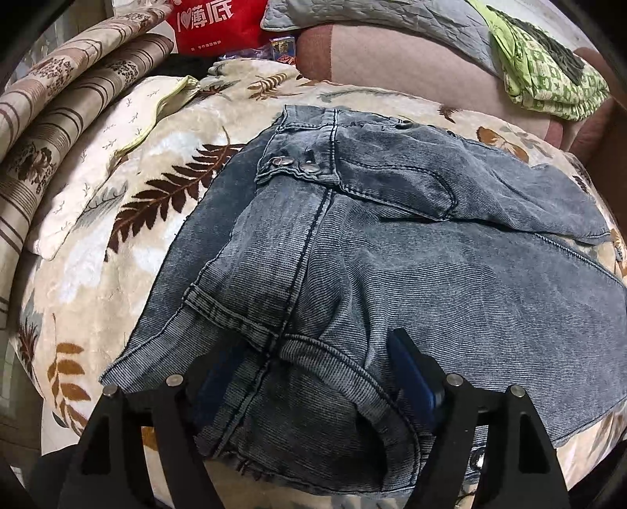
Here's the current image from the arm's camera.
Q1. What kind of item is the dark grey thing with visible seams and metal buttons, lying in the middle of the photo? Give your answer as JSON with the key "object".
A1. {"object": "denim garment"}

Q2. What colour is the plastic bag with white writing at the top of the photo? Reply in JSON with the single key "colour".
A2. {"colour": "red"}

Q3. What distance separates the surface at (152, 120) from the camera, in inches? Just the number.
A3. 11.2

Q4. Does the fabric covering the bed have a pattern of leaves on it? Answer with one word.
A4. Yes

